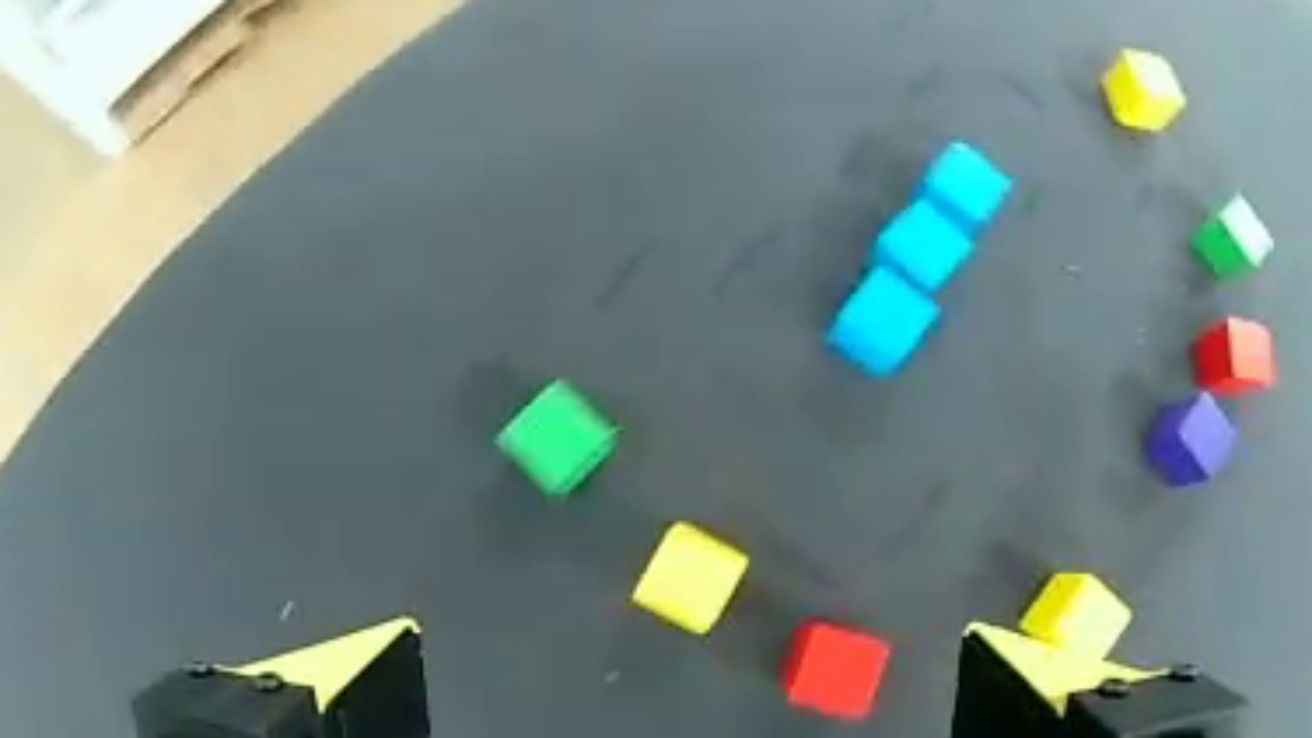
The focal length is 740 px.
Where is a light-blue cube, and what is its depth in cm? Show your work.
Position in the image: (883, 316)
Edge pixels: (848, 298), (916, 348)
Size in the image = sqrt((916 - 848)^2 + (348 - 298)^2) = 84 px
Real size: about 3.4 cm
Depth = focal length * real size / size in the image = 740 * 3.4 / 84 = 30.0 cm
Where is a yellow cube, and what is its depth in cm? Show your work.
Position in the image: (690, 578)
Edge pixels: (668, 618), (713, 538)
Size in the image = sqrt((713 - 668)^2 + (618 - 538)^2) = 92 px
Real size: about 3.3 cm
Depth = focal length * real size / size in the image = 740 * 3.3 / 92 = 26.5 cm
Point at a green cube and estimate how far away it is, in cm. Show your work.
Position in the image: (558, 438)
Edge pixels: (525, 473), (592, 406)
Size in the image = sqrt((592 - 525)^2 + (473 - 406)^2) = 95 px
Real size: about 3.6 cm
Depth = focal length * real size / size in the image = 740 * 3.6 / 95 = 28.0 cm
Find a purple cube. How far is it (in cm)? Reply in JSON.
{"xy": [1194, 438], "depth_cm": 27.6}
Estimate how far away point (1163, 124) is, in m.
0.35
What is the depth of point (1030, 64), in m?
0.36
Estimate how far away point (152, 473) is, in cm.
28.6
